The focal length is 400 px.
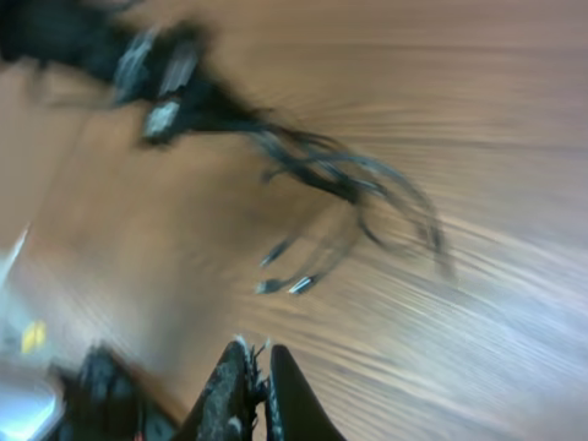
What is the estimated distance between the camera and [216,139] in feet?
2.156

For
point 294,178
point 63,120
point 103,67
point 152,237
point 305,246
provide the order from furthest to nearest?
point 63,120 → point 152,237 → point 294,178 → point 305,246 → point 103,67

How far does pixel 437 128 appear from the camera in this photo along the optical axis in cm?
47.7

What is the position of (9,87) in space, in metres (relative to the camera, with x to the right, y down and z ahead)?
(-0.576, -0.269, 0.757)

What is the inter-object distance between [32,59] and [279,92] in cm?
40.4

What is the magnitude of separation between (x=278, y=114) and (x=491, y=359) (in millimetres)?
423

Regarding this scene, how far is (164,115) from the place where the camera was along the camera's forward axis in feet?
0.958

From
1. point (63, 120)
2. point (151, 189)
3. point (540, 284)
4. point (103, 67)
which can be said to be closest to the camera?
point (103, 67)

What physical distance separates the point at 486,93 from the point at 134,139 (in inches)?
24.45

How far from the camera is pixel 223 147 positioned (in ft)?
2.100

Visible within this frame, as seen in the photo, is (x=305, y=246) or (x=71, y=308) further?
(x=71, y=308)

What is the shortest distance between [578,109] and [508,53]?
0.341 feet

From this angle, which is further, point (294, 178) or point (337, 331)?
point (294, 178)

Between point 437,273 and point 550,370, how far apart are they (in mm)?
123

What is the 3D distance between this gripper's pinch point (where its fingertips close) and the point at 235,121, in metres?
0.257

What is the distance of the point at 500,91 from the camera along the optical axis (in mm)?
457

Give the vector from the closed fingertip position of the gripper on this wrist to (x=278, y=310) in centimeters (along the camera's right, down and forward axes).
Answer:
(-1.3, 7.8, 40.3)

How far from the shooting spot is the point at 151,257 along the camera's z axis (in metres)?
0.638

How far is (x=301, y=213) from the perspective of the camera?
52.8 cm

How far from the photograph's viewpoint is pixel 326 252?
0.492 m

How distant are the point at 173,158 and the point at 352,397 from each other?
488 mm

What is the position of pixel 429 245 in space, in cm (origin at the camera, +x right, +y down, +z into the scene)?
(14.4, 2.7, 43.7)

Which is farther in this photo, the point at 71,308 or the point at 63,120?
the point at 63,120

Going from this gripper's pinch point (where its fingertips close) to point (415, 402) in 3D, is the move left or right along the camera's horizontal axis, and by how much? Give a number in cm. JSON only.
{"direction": "right", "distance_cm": 12.5}

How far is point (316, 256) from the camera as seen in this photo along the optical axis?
1.631 ft

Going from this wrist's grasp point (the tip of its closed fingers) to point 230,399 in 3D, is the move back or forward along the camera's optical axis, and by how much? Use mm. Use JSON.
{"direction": "back", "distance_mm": 29}

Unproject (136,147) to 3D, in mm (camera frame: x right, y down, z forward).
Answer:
(-310, -143, 760)
